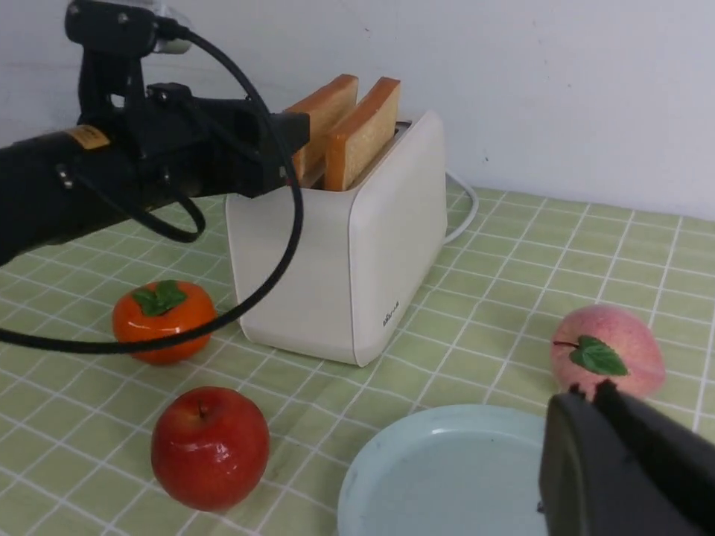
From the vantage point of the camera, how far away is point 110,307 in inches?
27.37

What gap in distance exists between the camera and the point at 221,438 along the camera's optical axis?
1.428ft

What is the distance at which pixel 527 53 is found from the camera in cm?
75.7

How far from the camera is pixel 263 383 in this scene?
57.8 centimetres

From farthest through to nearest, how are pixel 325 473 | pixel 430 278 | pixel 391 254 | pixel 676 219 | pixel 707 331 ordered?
pixel 676 219 > pixel 430 278 > pixel 707 331 > pixel 391 254 > pixel 325 473

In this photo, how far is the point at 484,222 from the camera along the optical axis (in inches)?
30.91

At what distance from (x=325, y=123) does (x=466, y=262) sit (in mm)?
256

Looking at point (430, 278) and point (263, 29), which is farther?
point (263, 29)

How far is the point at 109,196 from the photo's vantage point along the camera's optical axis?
364 mm

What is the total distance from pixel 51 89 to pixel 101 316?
23.26 inches

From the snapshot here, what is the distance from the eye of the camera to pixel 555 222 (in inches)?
30.50

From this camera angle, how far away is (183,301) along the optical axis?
59.3 centimetres

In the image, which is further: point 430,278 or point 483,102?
point 483,102

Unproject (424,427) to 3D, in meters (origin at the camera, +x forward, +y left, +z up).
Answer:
(0.505, -0.050, -0.119)

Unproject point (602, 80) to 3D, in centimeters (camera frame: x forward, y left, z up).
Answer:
(73.6, -25.8, 19.8)

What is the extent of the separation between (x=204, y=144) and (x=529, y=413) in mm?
298

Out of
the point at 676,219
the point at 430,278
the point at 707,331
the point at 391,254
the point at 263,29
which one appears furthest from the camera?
the point at 263,29

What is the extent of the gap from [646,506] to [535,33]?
2.407 feet

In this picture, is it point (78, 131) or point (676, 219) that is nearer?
point (78, 131)

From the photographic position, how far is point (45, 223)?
1.133ft

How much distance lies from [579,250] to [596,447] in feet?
2.169

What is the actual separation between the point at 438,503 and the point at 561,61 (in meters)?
0.505

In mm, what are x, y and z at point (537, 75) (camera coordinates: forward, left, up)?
(765, -198, 213)
